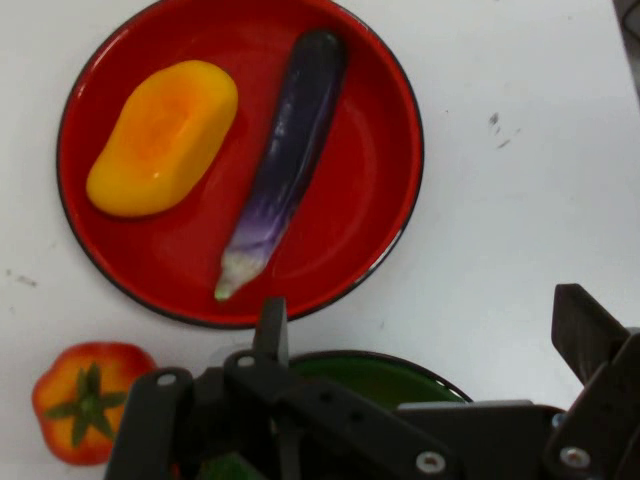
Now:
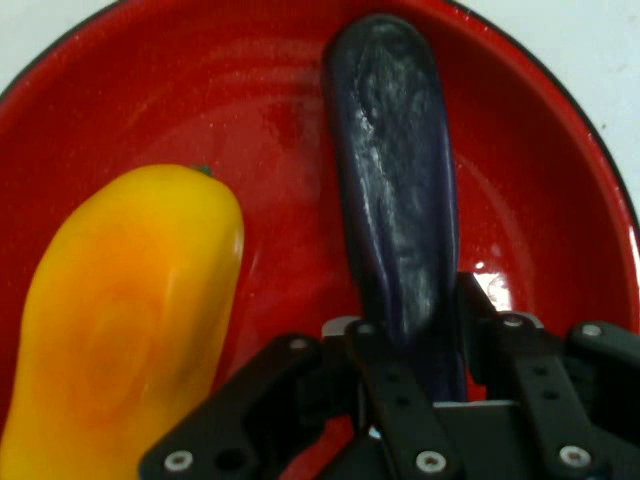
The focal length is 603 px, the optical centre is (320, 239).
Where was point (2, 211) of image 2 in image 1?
[132, 59]
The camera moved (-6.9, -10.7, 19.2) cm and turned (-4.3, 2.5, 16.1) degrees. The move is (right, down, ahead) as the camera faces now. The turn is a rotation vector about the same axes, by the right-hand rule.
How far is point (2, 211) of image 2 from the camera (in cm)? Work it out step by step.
Same point in image 1: (132, 59)
Lens distortion: small
Corrected for the turn = (132, 59) rotated by (4.3, -2.5, -16.1) degrees = (47, 72)
Shift in y = 72 - 211 = -139 px
Pixels from centre = 72 - 239 = -167 px
Depth = (focal length * move down - pixels from centre * move ahead) / shift = (603 * (-10.7) - (-167) * 19.2) / (-139) = (-6452.1 - (-3206.4)) / (-139) = -3245.7 / (-139) = 23.4 cm
